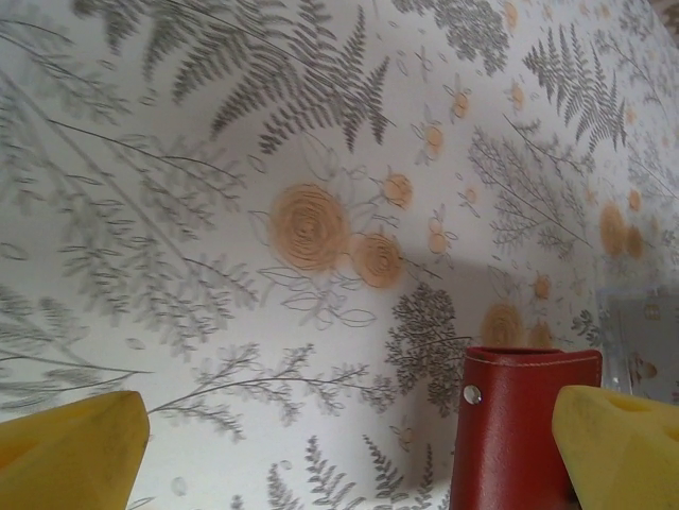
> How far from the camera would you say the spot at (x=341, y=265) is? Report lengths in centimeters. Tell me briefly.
In camera coordinates, the spot at (x=341, y=265) has a depth of 19.5 cm.
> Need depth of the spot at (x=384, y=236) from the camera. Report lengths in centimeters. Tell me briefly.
From the lens, the spot at (x=384, y=236) is about 21.1 cm away.
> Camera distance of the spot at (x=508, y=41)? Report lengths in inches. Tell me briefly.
The distance between the lens and the spot at (x=508, y=41) is 11.2 in.
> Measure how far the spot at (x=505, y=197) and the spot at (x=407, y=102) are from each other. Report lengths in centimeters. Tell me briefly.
The distance of the spot at (x=505, y=197) from the spot at (x=407, y=102) is about 9.4 cm.
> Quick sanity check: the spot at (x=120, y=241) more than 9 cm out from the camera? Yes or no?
yes
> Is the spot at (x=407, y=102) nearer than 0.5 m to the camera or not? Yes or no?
yes
